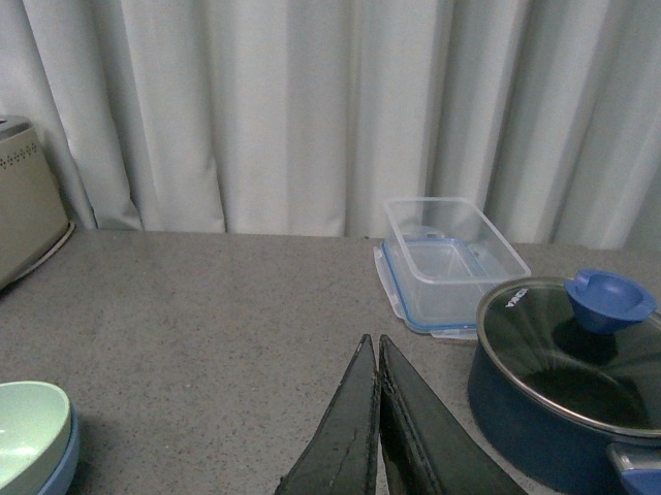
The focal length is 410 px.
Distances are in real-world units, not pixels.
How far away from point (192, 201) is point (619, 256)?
0.68m

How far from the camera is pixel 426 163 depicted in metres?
0.62

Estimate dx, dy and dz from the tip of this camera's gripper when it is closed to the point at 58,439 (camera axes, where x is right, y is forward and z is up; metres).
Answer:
(-0.193, 0.176, -0.105)

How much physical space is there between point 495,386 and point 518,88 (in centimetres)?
45.0

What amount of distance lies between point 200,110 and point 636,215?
68.0cm

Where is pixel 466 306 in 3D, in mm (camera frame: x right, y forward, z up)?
(152, 462, -61)

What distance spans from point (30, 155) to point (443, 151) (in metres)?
0.59

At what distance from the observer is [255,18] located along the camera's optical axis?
1.651 ft

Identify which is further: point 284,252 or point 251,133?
point 284,252

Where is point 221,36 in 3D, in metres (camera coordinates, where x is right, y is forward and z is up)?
(-0.141, 0.526, 0.278)

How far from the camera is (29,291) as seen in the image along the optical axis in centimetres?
54.1

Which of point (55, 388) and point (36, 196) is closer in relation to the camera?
point (55, 388)

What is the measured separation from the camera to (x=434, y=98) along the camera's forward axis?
568 millimetres

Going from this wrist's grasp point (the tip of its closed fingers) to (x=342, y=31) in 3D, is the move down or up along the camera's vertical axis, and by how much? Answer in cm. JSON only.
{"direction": "up", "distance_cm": 30.6}

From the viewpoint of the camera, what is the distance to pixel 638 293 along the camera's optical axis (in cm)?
30.8

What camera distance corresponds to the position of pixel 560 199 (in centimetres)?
65.1

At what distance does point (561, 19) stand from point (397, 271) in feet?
1.26

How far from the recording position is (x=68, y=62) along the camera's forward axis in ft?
1.69

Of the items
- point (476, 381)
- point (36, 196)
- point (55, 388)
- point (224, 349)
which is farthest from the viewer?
point (36, 196)

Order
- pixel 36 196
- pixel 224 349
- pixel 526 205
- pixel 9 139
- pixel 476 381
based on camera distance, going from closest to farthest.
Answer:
pixel 476 381, pixel 224 349, pixel 9 139, pixel 36 196, pixel 526 205

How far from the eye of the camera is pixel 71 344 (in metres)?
0.45

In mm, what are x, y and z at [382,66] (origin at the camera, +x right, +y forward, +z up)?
(69, 547, 249)

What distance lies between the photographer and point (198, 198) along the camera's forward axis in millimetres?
636

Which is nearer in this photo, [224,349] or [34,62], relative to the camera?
[224,349]

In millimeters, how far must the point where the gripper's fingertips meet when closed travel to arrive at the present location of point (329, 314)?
405

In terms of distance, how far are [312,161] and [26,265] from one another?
0.43 meters

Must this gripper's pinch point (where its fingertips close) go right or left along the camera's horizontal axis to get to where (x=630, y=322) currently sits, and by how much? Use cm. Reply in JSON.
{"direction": "right", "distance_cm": 20.2}
